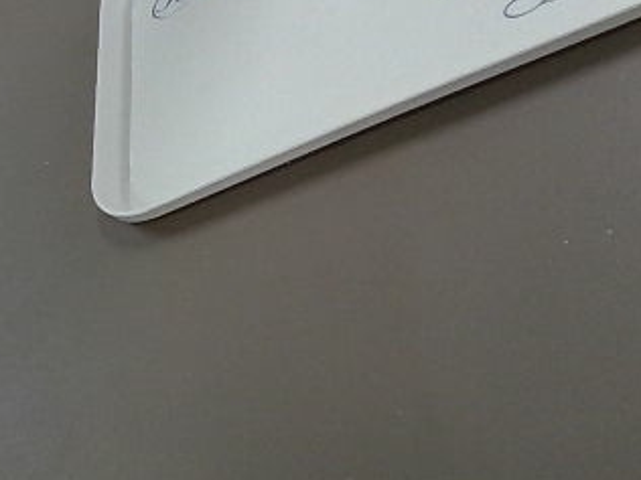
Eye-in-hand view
How far is the spot at pixel 556,462 from where the picture was taken? Approximately 0.308 m
How far from the camera would you say the spot at pixel 532,274 is? Approximately 0.350 m
The spot at pixel 236,424 and the spot at pixel 55,278: how much farther off is the second one? Approximately 0.095 m
distance from the spot at pixel 236,424 to the spot at pixel 55,278? Approximately 0.147 m
depth from camera for the spot at pixel 520,15 Approximately 0.423 m
I need the actual distance from the spot at pixel 532,274 to the spot at pixel 556,462, not the on-screen one. Approximately 0.074 m
What distance separates the spot at pixel 481,468 from the spot at pixel 603,387? Approximately 0.049 m
